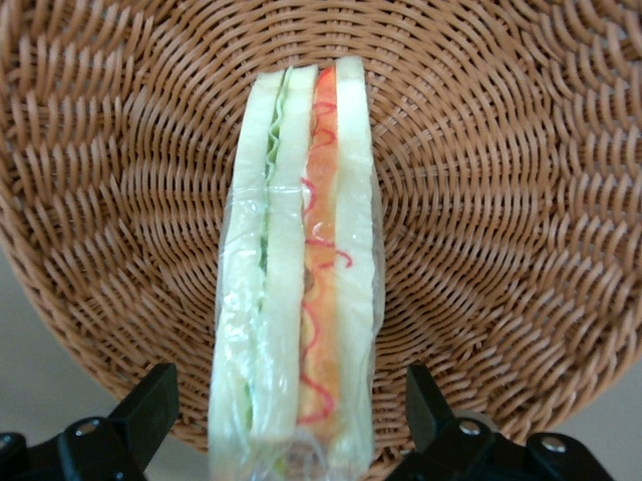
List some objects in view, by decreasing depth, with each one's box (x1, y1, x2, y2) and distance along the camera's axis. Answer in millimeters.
brown wicker basket: [0, 0, 642, 479], 178 mm
wrapped sandwich: [209, 57, 384, 481], 118 mm

